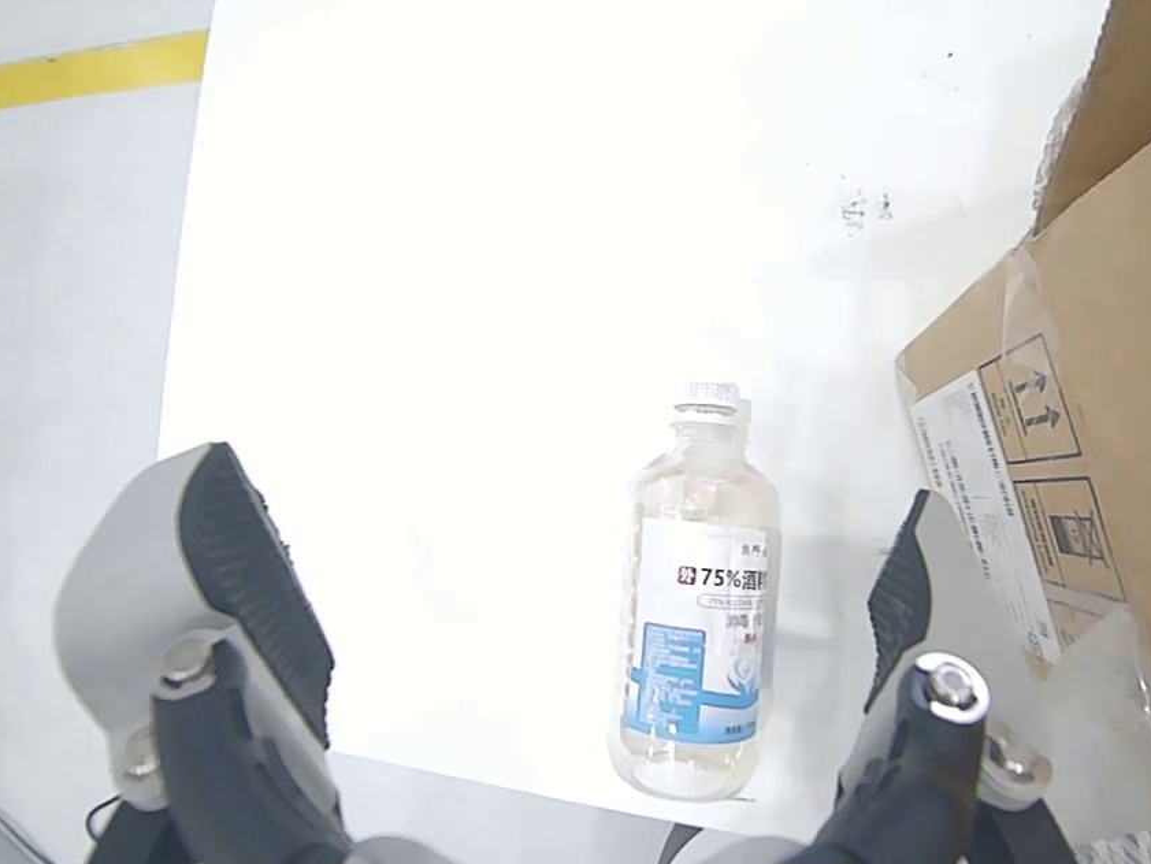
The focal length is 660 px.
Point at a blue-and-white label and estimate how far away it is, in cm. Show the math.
Position in the image: (702, 577)
Endpoints: (688, 742), (708, 524)
Apparent size = √((708 − 688)² + (742 − 524)²) = 219 px
Real size ≈ 8.9 cm
Depth = focal length × real size / apparent size = 660 × 8.9 / 219 = 26.8 cm
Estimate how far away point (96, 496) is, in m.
1.15
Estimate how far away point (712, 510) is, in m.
0.28
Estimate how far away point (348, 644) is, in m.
0.37
